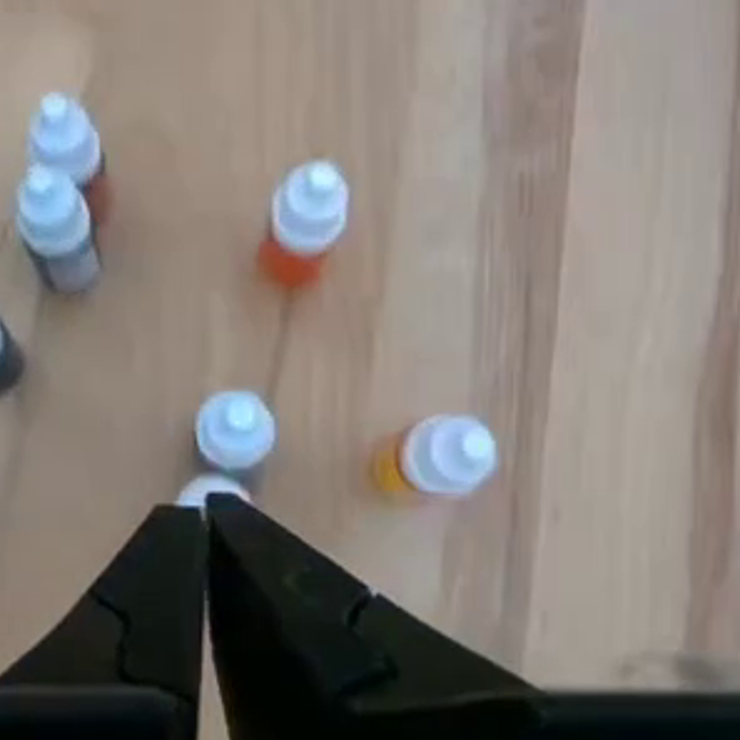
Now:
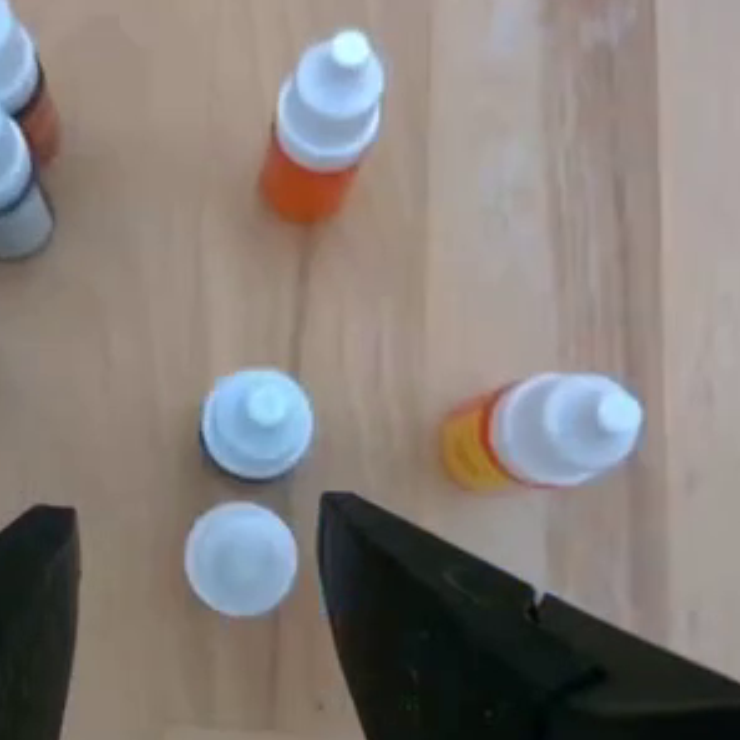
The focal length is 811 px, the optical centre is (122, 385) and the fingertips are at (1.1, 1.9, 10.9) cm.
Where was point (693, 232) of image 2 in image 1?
[580, 323]
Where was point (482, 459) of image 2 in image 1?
[393, 471]
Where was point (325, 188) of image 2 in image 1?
[303, 266]
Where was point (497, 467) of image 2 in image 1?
[401, 477]
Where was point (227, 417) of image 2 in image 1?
[213, 424]
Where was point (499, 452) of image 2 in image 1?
[404, 467]
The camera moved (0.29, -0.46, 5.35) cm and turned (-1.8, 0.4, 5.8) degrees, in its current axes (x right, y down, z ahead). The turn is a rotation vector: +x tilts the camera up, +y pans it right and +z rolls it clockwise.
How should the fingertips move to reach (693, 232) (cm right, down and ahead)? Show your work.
Same point in image 1: (580, 323)
Lens distortion: small
Without the rotation = (580, 323) rotated by (1.8, -0.4, -5.8) degrees = (564, 252)
Parallax in x = 564 - 693 = -129 px
Pixels from centre = 564 - 122 = 442 px
Depth = (focal length · move right - pixels from centre · move ahead) / parallax = (811 · 0.29 - 442 · 5.35) / (-129) = (235.19 - 2364.7) / (-129) = -2129.51 / (-129) = 16.5 cm
Right of the camera ≈ 11.8 cm
Down from the camera ≈ -3.1 cm
Offset = (right, down, depth) - fingertips = (11.8, -3.1, 16.5) - (1.1, 1.9, 10.9) = (10.7, -5.0, 5.6) cm
Between the fingers? no
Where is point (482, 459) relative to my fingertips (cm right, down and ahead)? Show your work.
Same point in image 1: (393, 471)
Lens distortion: small
Without the rotation = (393, 471) rotated by (1.8, -0.4, -5.8) degrees = (392, 418)
Parallax in x = 392 - 482 = -90 px
Pixels from centre = 392 - 122 = 270 px
Depth = (focal length · move right - pixels from centre · move ahead) / parallax = (811 · 0.29 - 270 · 5.35) / (-90) = (235.19 - 1444.5) / (-90) = -1209.31 / (-90) = 13.4 cm
Right of the camera = (x - centre x) · depth / focal length = (482 - 122) · 13.4 / 811 = 5.9 cm
Down from the camera = (y - centre y) · depth / focal length = (459 - 385) · 13.4 / 811 = 1.2 cm
Offset = (right, down, depth) - fingertips = (5.9, 1.2, 13.4) - (1.1, 1.9, 10.9) = (4.8, -0.7, 2.5) cm
Between the fingers? no
